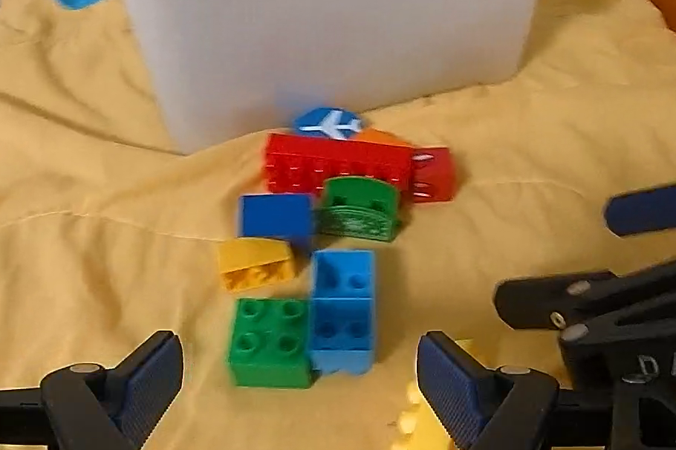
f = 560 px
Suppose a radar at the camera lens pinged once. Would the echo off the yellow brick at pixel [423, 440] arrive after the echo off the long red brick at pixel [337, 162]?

no

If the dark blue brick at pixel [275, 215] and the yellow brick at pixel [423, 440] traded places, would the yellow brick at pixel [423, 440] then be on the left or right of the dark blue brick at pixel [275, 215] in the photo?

left

